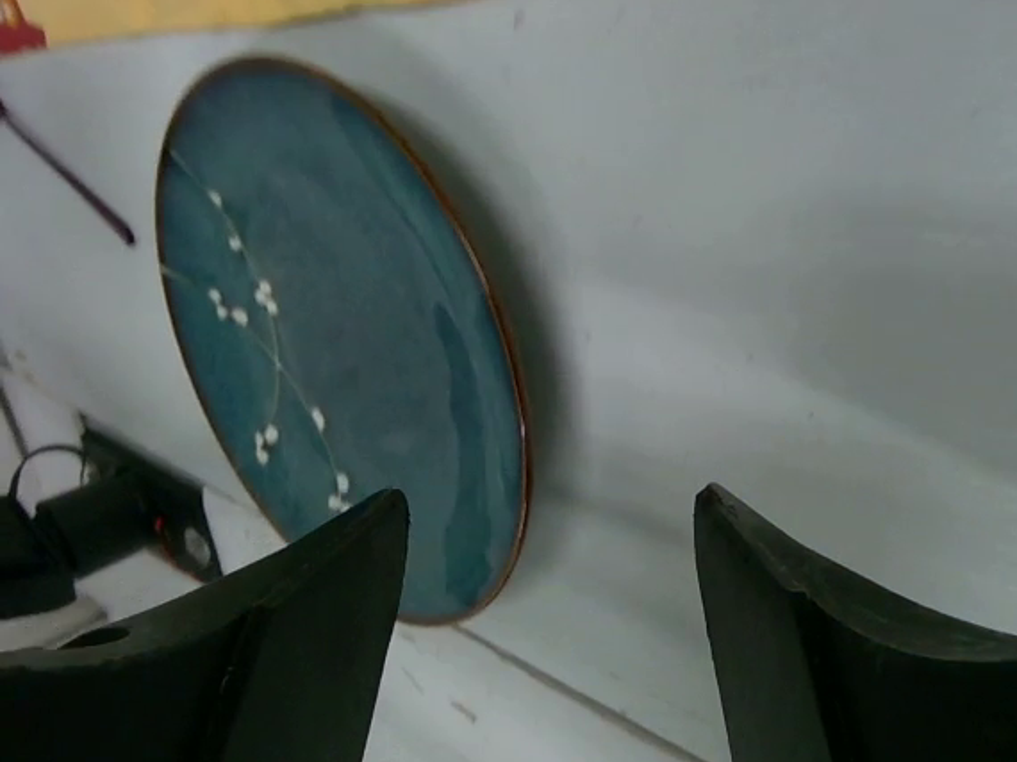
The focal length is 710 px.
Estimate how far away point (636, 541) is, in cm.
23.1
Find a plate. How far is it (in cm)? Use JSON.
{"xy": [341, 329], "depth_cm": 26.8}
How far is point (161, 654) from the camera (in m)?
0.063
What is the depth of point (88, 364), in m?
0.535
